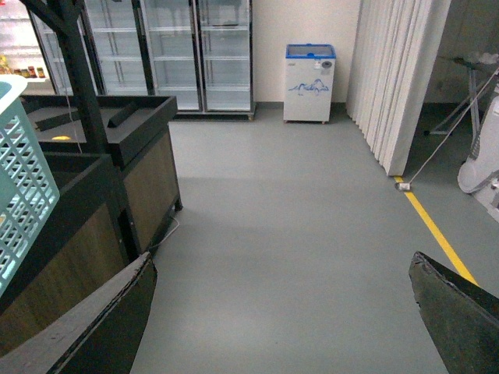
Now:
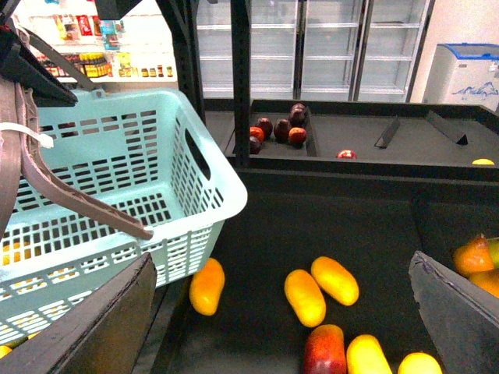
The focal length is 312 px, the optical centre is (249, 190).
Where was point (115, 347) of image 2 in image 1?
on the gripper
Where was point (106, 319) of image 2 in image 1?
on the gripper
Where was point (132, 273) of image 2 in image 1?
on the gripper
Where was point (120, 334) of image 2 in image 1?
on the gripper
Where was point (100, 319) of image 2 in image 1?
on the gripper
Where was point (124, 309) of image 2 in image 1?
on the gripper
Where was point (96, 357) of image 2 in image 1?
on the gripper
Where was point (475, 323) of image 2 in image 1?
on the gripper
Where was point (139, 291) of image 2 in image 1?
on the gripper
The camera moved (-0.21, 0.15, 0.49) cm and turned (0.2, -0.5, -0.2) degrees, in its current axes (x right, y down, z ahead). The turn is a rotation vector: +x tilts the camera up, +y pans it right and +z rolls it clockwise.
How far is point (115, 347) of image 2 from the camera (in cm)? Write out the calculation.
Same point in image 1: it moves with the camera, so can't triangulate
Depth by eye ≈ 7.8 cm
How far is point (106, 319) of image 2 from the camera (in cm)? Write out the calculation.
Same point in image 1: it moves with the camera, so can't triangulate
Depth by eye ≈ 7.3 cm
